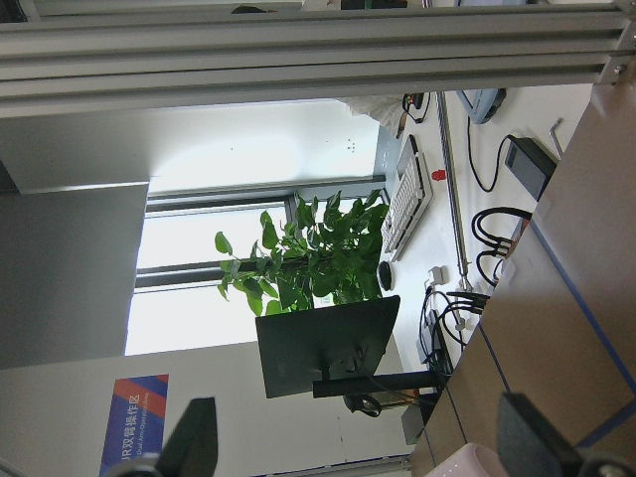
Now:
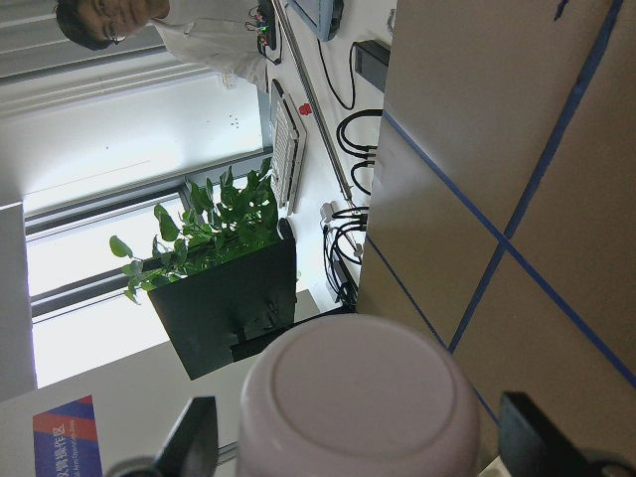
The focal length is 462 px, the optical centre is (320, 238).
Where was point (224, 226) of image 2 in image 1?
[320, 245]
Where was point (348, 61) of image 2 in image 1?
[497, 148]
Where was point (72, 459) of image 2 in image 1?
[139, 429]
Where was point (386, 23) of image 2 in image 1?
[549, 129]
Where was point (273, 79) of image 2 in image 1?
[410, 135]
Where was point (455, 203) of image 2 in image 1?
[592, 338]
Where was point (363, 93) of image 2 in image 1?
[506, 183]
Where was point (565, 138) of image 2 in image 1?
out of view
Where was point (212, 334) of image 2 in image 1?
[299, 365]
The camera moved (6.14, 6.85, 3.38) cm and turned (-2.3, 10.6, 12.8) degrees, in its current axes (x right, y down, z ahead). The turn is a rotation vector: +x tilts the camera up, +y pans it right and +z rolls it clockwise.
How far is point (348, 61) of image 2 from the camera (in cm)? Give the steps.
Match in image 1: (497, 148)
Lens distortion: small
Corrected for the turn = (497, 148) rotated by (2.3, -10.6, -12.8) degrees = (381, 107)
Parallax in y = 107 - 61 = 46 px
Pixels from centre = 107 - 238 = -131 px
Depth = (focal length · move down - pixels from centre · move ahead) / parallax = (462 · 6.85 - (-131) · 3.38) / 46 = (3164.7 - (-442.78)) / 46 = 3607.48 / 46 = 78.4 cm
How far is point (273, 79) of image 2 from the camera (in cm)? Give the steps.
Match in image 1: (410, 135)
Lens distortion: small
Corrected for the turn = (410, 135) rotated by (2.3, -10.6, -12.8) degrees = (298, 109)
Parallax in y = 109 - 79 = 30 px
Pixels from centre = 109 - 238 = -129 px
Depth = (focal length · move down - pixels from centre · move ahead) / parallax = (462 · 6.85 - (-129) · 3.38) / 30 = (3164.7 - (-436.02)) / 30 = 3600.72 / 30 = 120.0 cm
